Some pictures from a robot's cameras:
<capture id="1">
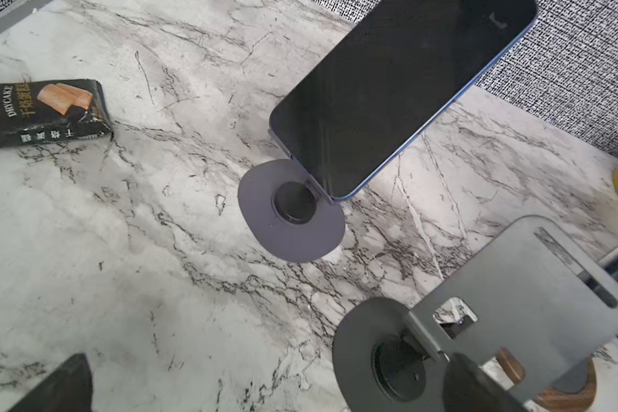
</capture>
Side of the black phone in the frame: right.
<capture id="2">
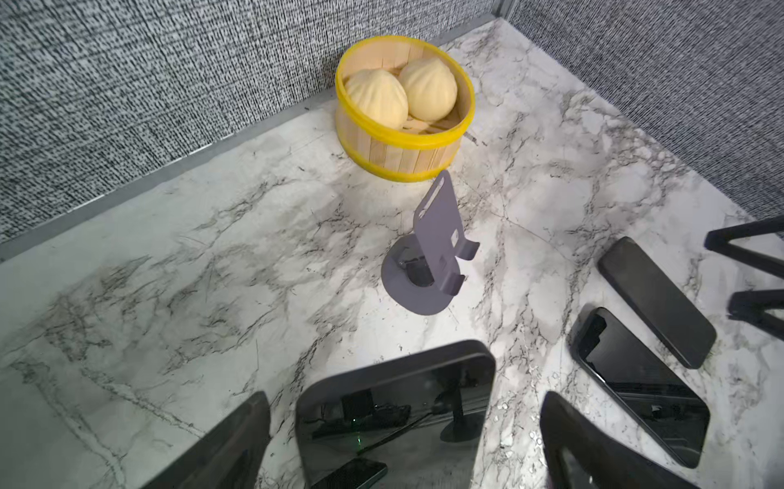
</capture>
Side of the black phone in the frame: right.
